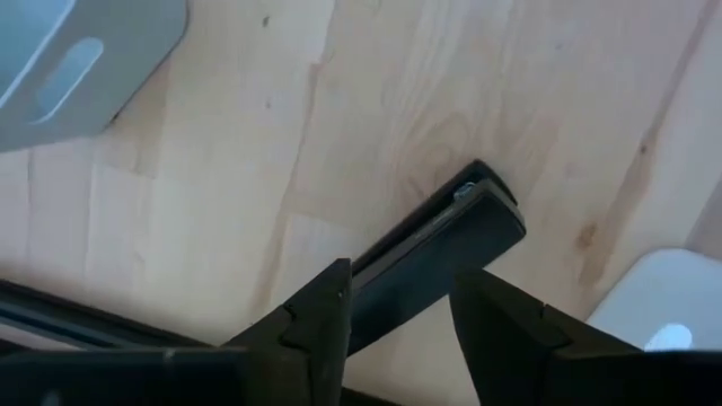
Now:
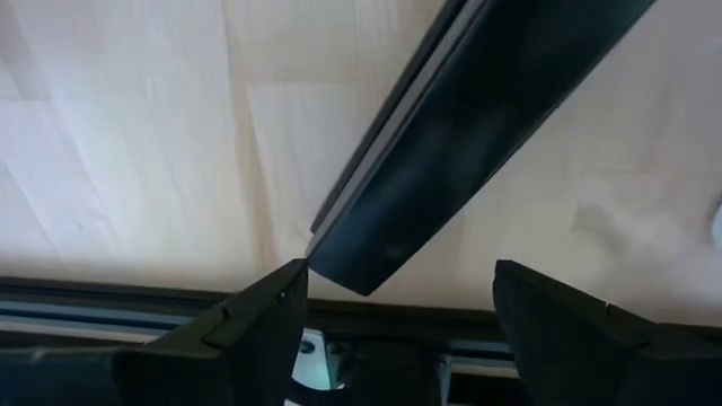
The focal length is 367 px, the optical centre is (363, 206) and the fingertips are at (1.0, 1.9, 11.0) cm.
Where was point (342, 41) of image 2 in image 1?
[357, 207]
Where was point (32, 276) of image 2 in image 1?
[47, 292]
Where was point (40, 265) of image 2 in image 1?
[62, 285]
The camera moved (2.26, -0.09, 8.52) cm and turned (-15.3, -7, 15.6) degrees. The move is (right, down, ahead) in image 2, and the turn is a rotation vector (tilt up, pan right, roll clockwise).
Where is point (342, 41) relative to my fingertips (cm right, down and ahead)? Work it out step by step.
Same point in image 1: (357, 207)
Lens distortion: small
With the camera's turn undone = (357, 207) rotated by (15.3, 7, -15.6) degrees = (389, 103)
Shift in y = 103 - 41 = 62 px
Pixels from centre = 103 - 206 = -103 px
Depth = (focal length × move down - pixels from centre × move ahead) / shift = (367 × (-0.09) - (-103) × 8.52) / 62 = (-33.03 - (-877.56)) / 62 = 844.53 / 62 = 13.6 cm
Right of the camera = (x - centre x) × depth / focal length = (342 - 363) × 13.6 / 367 = -0.8 cm
Down from the camera = (y - centre y) × depth / focal length = (41 - 206) × 13.6 / 367 = -6.1 cm
Offset = (right, down, depth) - fingertips = (-0.8, -6.1, 13.6) - (1.0, 1.9, 11.0) = (-1.8, -8.0, 2.6) cm
Between the fingers? no
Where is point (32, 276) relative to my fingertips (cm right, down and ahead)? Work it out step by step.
Same point in image 1: (47, 292)
Lens distortion: small
With the camera's turn undone = (47, 292) rotated by (15.3, 7, -15.6) degrees = (147, 256)
Shift in x = 147 - 32 = 115 px
Pixels from centre = 147 - 363 = -216 px
Depth = (focal length × move right - pixels from centre × move ahead) / shift = (367 × 2.26 - (-216) × 8.52) / 115 = (829.42 - (-1840.32)) / 115 = 2669.74 / 115 = 23.2 cm
Right of the camera ≈ -21.3 cm
Down from the camera ≈ 4.5 cm
Offset = (right, down, depth) - fingertips = (-21.3, 4.5, 23.2) - (1.0, 1.9, 11.0) = (-22.3, 2.6, 12.2) cm
Between the fingers? no
